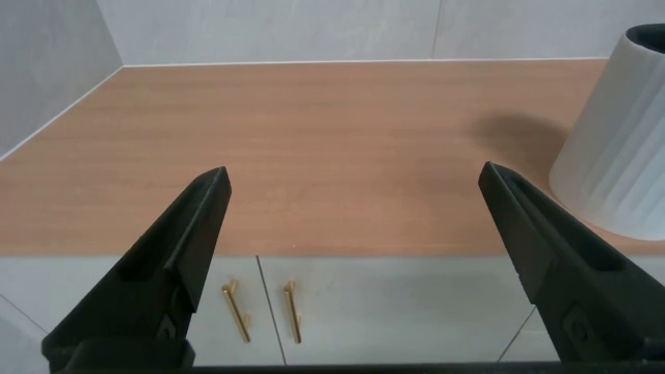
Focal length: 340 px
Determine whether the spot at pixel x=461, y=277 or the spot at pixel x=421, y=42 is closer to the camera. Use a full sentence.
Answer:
Looking at the spot at pixel x=461, y=277 and the spot at pixel x=421, y=42, the camera sits closer to the spot at pixel x=461, y=277.
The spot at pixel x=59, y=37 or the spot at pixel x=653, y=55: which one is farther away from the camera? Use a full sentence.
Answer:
Between the spot at pixel x=59, y=37 and the spot at pixel x=653, y=55, the one lying at greater depth is the spot at pixel x=59, y=37.
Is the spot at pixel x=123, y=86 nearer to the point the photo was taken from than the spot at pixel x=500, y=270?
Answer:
no
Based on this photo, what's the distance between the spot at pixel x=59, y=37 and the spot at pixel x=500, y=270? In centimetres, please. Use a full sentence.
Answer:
As the crow flies, the spot at pixel x=59, y=37 to the spot at pixel x=500, y=270 is 91.0 centimetres.
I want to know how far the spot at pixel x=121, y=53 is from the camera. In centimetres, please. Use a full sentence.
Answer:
From the viewpoint of this photo, the spot at pixel x=121, y=53 is 85.2 centimetres away.
